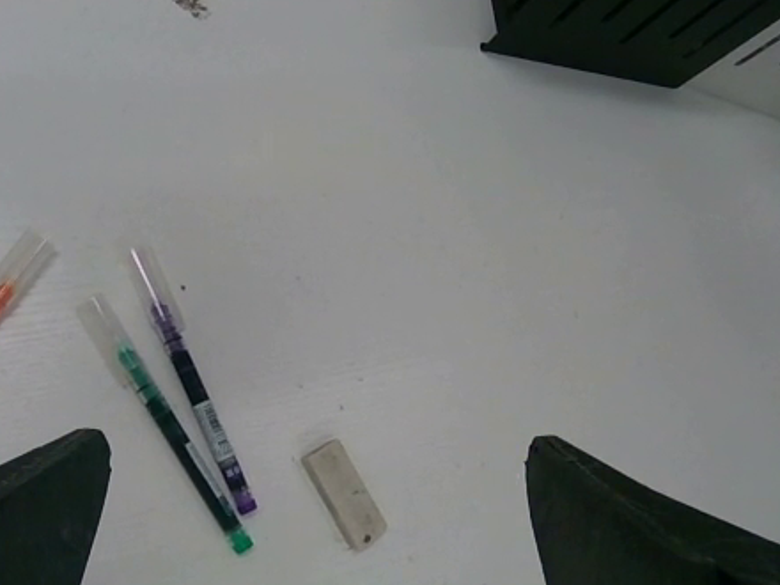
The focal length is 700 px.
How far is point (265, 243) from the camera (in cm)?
37.4
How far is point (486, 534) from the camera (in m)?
0.391
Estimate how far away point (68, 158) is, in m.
0.342
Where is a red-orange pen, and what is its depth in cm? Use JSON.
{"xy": [29, 257], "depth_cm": 32.4}
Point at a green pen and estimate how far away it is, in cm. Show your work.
Position in the image: (100, 319)
Endpoints: (87, 300), (241, 554)
Size in pixels = sqrt((241 - 87)^2 + (554 - 300)^2) = 297 px
Real size: about 14.2 cm
Distance from the camera = focal length * real size / size in pixels = 700 * 14.2 / 297 = 33.5 cm
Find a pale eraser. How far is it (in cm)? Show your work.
Position in the image: (335, 479)
Endpoints: (319, 449), (371, 542)
Size in pixels = sqrt((371 - 319)^2 + (542 - 449)^2) = 107 px
Real size: about 5.4 cm
Distance from the camera = focal length * real size / size in pixels = 700 * 5.4 / 107 = 35.3 cm
